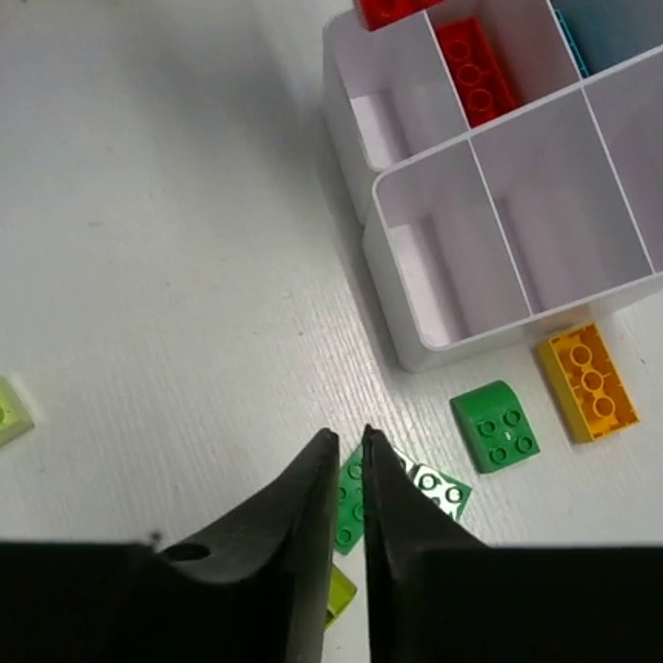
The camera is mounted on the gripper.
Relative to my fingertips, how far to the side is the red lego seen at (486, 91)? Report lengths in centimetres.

6.4 cm right

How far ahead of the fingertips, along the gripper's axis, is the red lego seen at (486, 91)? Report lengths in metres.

0.242 m

